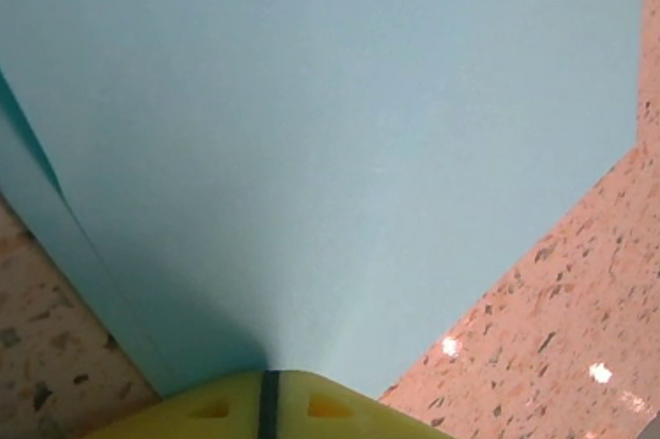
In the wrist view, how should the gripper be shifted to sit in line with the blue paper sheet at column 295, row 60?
right: 3 mm / up: 48 mm
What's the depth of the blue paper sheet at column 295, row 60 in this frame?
around 75 mm
